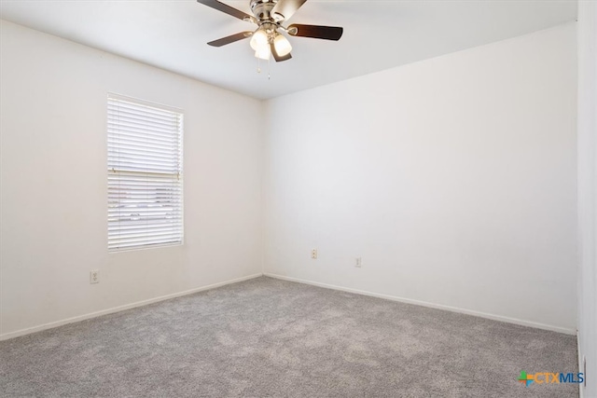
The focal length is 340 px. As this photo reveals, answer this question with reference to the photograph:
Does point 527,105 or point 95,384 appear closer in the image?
point 95,384

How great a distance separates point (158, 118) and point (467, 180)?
11.2 ft

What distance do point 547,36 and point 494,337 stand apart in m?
2.62

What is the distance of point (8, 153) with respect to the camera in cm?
284

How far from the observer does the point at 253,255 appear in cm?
504

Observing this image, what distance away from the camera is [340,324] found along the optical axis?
3.10 m

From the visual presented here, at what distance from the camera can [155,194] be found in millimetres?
3885

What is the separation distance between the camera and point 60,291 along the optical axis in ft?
10.2

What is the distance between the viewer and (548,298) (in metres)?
2.97

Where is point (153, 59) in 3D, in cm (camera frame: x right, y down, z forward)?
(-153, -148, 361)

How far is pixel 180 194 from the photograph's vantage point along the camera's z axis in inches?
162

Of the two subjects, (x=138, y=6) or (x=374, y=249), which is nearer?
(x=138, y=6)

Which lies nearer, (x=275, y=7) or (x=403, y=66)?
(x=275, y=7)

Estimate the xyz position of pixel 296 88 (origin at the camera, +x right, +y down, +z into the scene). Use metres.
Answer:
(-0.03, -1.49, 4.58)

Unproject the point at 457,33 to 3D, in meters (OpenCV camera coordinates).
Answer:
(1.41, -1.48, 3.04)

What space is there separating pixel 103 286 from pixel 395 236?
3.12m

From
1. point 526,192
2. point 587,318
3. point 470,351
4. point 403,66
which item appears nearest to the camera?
point 587,318

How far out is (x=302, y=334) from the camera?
2.89m

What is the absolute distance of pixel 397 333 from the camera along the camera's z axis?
9.52ft

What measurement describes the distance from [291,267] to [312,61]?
272 cm

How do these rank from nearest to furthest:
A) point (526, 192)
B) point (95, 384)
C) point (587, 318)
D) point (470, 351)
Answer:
point (587, 318), point (95, 384), point (470, 351), point (526, 192)

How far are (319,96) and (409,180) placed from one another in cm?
167

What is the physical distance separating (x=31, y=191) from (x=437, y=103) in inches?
155
